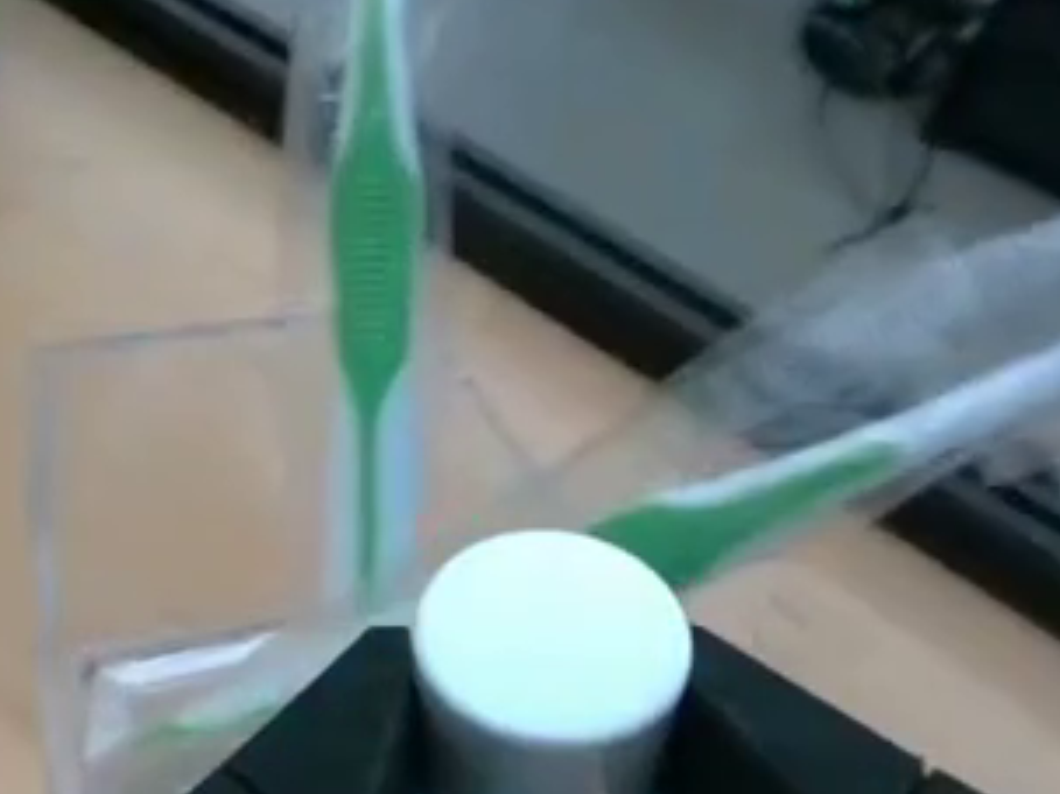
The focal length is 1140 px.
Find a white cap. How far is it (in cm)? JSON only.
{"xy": [550, 624], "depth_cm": 9.1}
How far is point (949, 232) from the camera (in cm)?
192.4
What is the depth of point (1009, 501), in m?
0.258
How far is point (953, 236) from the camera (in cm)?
192.7
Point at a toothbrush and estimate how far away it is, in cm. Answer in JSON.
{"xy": [372, 145], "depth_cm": 13.7}
